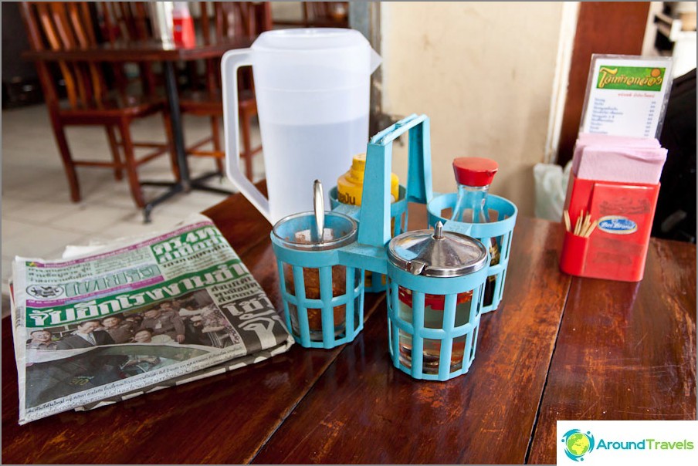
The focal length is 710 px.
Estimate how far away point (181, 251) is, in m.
0.841
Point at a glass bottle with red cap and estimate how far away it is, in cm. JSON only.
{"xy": [474, 203], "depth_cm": 73.6}
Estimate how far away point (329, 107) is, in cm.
83.0
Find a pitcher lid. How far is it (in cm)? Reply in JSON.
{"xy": [309, 38], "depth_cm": 81.5}
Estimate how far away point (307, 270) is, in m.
0.663
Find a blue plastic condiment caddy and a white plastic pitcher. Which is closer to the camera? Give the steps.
Blue plastic condiment caddy: at (375, 261), depth ≈ 64.0 cm
White plastic pitcher: at (301, 113), depth ≈ 82.5 cm
Depths: 64.0 < 82.5
Answer: blue plastic condiment caddy
